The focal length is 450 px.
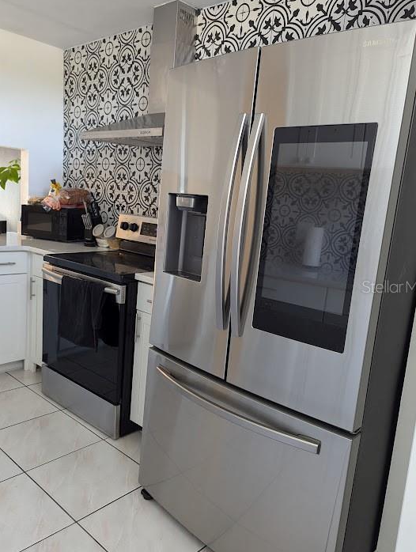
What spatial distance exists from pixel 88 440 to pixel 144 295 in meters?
0.84

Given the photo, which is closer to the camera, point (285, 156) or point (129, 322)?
point (285, 156)

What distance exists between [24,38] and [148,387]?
2888 mm

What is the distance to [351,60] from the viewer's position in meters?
1.23

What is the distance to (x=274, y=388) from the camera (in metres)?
1.43

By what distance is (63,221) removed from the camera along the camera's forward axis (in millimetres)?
3175

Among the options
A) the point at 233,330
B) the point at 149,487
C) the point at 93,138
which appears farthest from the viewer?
the point at 93,138

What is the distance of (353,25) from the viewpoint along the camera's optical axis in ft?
6.87

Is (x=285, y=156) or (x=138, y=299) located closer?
(x=285, y=156)

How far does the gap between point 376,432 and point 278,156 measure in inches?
36.2

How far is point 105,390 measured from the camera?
2.39 meters

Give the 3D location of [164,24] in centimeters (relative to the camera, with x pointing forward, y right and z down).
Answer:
(265, -25, -145)

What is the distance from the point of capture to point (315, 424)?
1.36 m

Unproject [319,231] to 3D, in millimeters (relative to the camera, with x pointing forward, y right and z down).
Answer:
(1340, 326, -131)

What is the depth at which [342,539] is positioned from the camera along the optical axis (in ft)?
4.48

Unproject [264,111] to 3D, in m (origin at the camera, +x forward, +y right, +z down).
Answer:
(1.40, 0.17, -0.50)

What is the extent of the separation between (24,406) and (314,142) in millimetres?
2258

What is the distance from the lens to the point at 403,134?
46.3 inches

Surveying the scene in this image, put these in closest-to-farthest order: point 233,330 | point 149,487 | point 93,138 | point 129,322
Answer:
1. point 233,330
2. point 149,487
3. point 129,322
4. point 93,138

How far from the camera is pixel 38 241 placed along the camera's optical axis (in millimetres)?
3214

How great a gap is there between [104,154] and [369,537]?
2887 millimetres

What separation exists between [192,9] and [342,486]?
2584 millimetres

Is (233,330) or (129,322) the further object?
(129,322)
